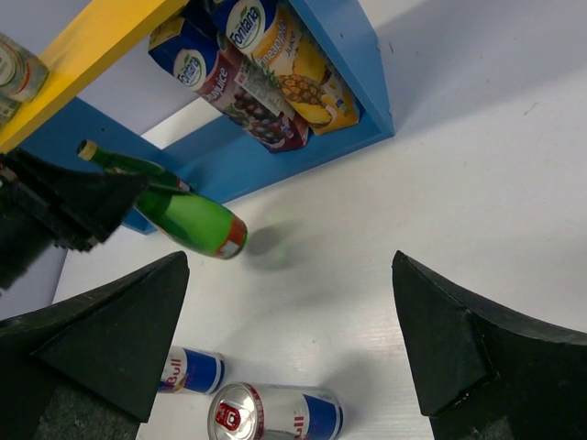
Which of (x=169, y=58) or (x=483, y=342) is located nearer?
(x=483, y=342)

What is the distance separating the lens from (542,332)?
2.77 inches

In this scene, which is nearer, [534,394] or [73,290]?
[534,394]

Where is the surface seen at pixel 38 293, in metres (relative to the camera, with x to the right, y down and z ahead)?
(-0.605, 0.174, 0.821)

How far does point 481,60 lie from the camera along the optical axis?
423 millimetres

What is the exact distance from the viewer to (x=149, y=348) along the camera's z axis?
115 millimetres

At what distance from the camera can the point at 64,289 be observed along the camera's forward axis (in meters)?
0.820

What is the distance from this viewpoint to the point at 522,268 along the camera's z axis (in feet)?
1.045

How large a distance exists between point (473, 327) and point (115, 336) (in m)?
0.088

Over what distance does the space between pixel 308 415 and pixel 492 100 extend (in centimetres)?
37.3

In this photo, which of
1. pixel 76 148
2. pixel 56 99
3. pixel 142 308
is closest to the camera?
pixel 142 308

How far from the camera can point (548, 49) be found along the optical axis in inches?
15.08

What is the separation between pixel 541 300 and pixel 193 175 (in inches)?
22.26

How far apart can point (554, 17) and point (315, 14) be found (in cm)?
27.9

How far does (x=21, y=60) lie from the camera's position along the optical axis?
0.434m

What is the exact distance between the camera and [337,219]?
1.486 feet

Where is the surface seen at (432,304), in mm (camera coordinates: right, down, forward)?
(38, 25, 103)

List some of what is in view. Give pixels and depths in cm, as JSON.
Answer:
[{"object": "cans", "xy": [275, 414], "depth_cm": 27.3}]
